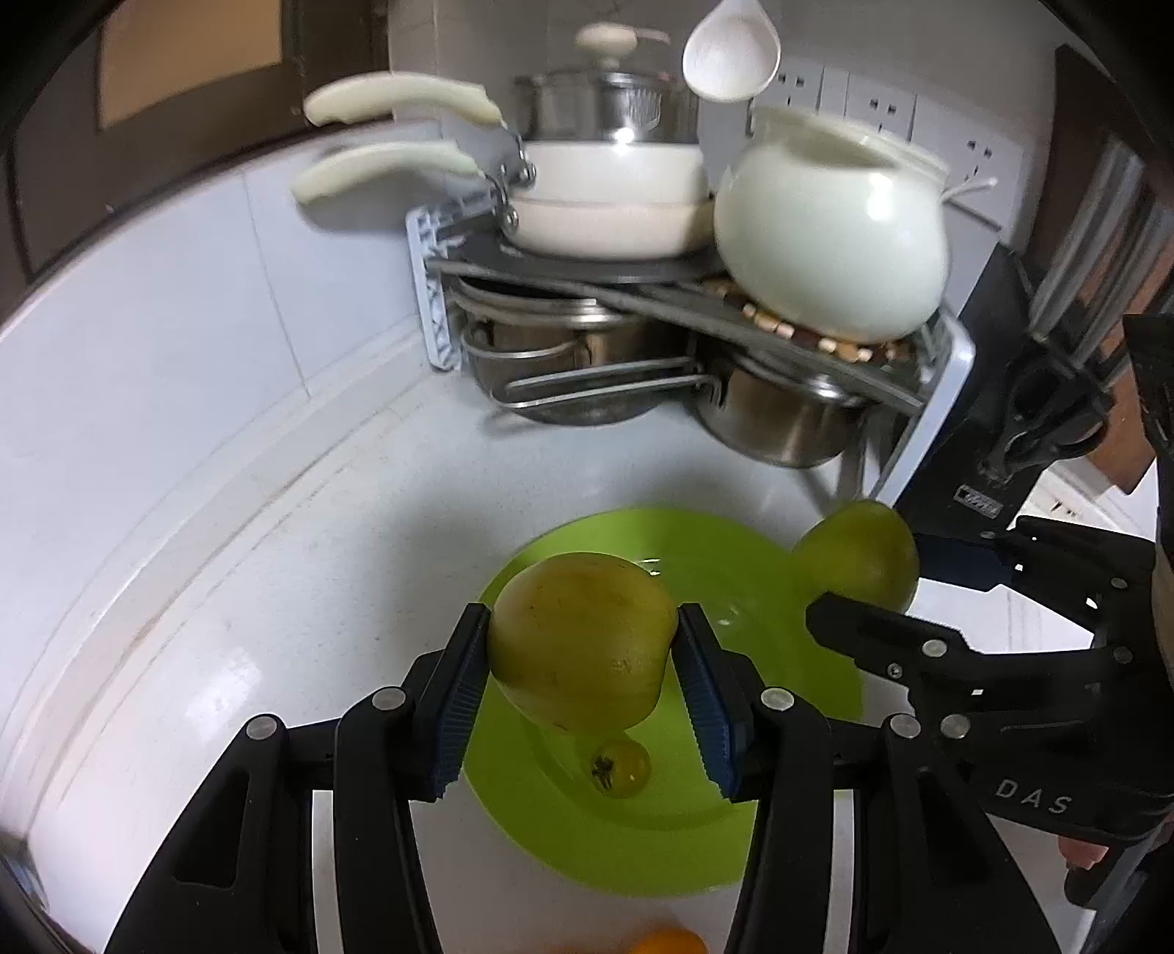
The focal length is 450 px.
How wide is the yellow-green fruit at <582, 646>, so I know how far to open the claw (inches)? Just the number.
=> 1.7
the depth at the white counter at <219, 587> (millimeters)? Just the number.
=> 247
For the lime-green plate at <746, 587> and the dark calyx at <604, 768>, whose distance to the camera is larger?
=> lime-green plate
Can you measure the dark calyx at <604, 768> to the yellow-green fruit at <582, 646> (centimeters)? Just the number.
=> 11.5
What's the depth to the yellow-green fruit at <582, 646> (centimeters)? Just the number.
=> 9.2
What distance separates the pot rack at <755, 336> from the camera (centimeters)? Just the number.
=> 23.1
